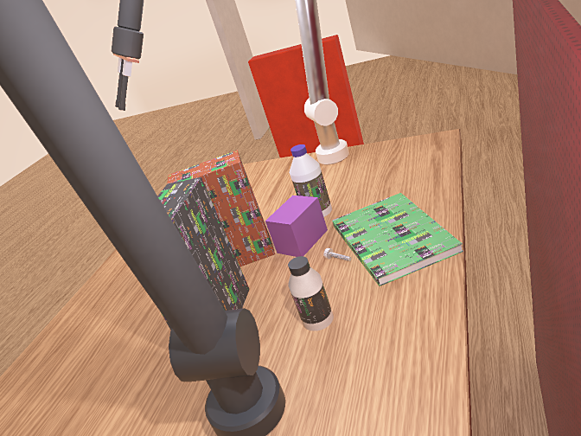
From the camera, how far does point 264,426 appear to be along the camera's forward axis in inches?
23.29

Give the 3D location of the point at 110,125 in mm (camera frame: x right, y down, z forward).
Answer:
(-151, -77, 400)

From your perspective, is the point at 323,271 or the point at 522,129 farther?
the point at 522,129

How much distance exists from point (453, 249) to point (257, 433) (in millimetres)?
419

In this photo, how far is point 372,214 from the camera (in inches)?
36.79

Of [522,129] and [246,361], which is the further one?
[522,129]

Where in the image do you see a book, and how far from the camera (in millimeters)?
[395, 238], 848 millimeters

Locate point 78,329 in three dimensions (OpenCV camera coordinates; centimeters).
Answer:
(-41.1, 21.5, 92.4)

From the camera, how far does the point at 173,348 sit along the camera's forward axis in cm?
55.5

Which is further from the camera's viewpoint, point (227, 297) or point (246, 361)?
point (227, 297)

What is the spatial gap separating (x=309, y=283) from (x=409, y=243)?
0.221m

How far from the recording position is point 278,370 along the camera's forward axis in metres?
0.688

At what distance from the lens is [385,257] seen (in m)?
0.811

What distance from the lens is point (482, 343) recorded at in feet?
5.446

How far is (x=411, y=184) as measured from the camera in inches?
40.21

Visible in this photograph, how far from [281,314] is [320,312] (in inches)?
3.69

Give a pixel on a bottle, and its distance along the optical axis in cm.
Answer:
[309,295], 70.0 cm

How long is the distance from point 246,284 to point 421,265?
302 mm

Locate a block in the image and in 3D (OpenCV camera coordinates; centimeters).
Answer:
(296, 226), at (1.2, 1.5, 88.7)

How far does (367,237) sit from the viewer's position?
87.5cm
